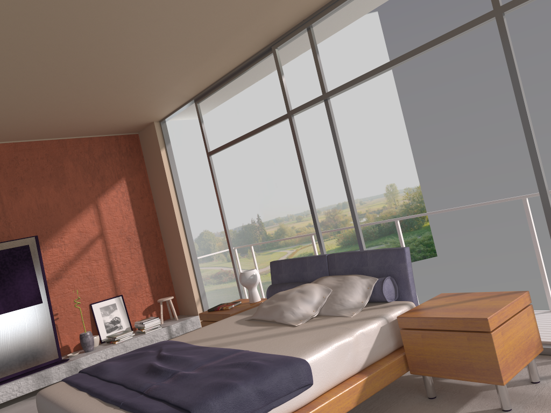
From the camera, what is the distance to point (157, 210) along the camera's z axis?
24.0 feet

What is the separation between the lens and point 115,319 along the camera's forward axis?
6646 mm

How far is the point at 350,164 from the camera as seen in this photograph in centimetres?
2390

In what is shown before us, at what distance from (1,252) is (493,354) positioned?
535cm

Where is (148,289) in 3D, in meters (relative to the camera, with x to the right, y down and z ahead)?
(-1.89, 1.23, 7.08)

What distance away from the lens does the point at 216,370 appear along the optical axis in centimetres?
275

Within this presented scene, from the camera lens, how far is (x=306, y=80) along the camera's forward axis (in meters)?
24.0

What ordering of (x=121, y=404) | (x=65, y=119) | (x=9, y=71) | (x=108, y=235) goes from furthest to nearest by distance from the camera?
(x=108, y=235) → (x=65, y=119) → (x=9, y=71) → (x=121, y=404)

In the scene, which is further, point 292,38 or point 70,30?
point 292,38

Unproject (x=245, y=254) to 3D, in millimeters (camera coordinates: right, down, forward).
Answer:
(-1490, 2402, 23802)

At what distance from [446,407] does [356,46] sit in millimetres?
23263

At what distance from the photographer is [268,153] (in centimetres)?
2393

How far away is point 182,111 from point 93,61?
230 cm

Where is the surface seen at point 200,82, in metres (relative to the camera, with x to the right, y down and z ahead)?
(-0.89, -1.48, 5.66)

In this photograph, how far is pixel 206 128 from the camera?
24.0 meters

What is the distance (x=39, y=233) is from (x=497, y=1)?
5.80m

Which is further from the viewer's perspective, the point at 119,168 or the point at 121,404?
the point at 119,168

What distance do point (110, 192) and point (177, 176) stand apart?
101 centimetres

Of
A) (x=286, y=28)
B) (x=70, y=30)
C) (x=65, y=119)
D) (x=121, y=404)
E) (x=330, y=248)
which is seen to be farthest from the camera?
(x=330, y=248)

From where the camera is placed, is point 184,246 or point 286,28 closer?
point 286,28

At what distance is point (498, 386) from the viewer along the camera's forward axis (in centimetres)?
274

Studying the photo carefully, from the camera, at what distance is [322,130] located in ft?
78.6

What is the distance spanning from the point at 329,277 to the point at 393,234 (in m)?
20.6
